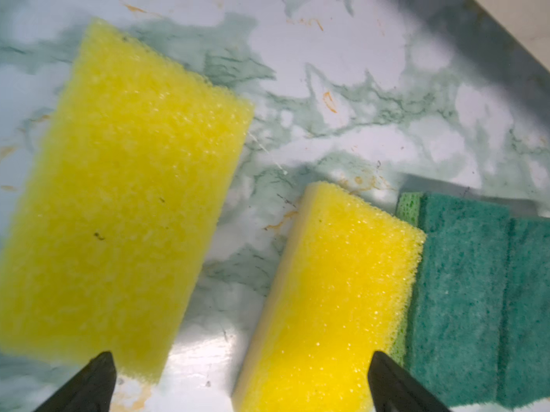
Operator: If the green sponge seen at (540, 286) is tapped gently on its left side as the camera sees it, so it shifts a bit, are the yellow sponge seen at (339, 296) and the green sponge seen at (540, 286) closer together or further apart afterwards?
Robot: further apart
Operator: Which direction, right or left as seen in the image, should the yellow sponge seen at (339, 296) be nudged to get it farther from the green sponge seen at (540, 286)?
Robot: left
